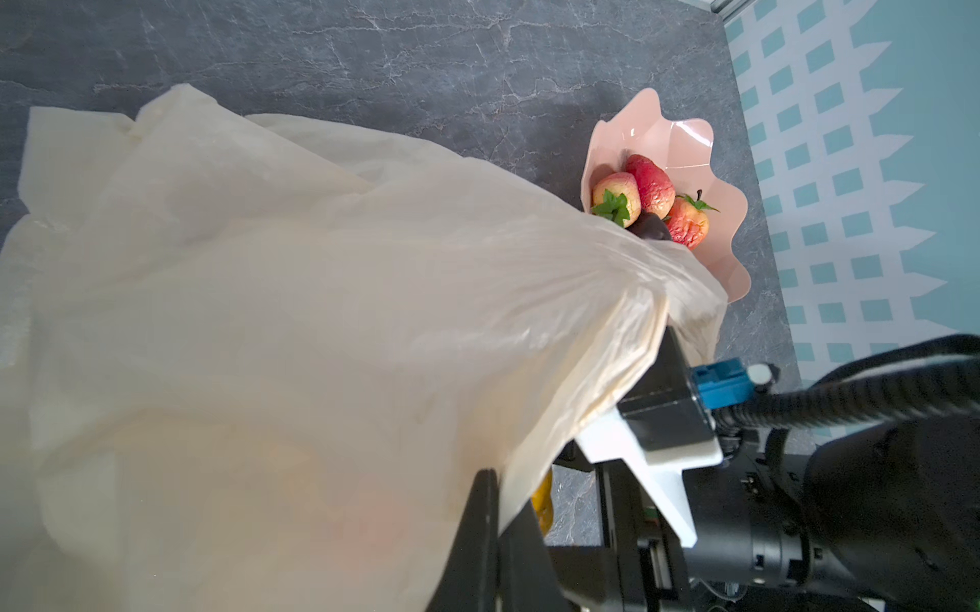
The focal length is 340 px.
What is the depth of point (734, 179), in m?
0.541
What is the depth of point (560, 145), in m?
0.384
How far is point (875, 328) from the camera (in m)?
0.508
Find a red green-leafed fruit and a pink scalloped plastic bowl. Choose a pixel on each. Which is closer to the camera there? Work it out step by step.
Red green-leafed fruit: at (655, 185), depth ≈ 36.5 cm
Pink scalloped plastic bowl: at (675, 143), depth ≈ 40.4 cm
Compare the depths: 36.5 < 40.4
Answer: red green-leafed fruit
